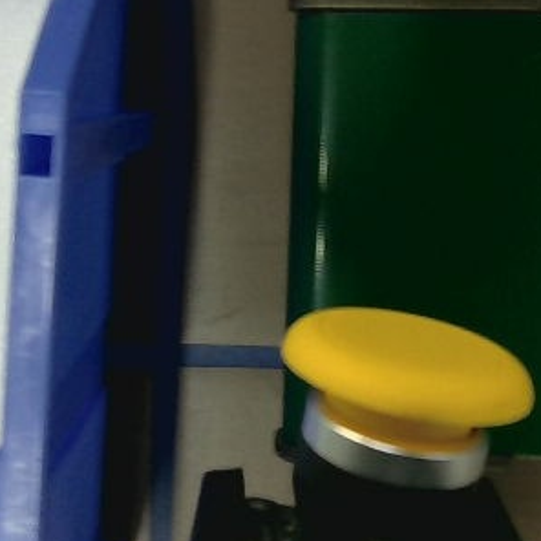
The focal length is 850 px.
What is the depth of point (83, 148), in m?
0.239
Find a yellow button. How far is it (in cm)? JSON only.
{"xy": [428, 371], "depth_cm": 15.4}
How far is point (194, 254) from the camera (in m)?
0.334
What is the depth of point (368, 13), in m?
0.253
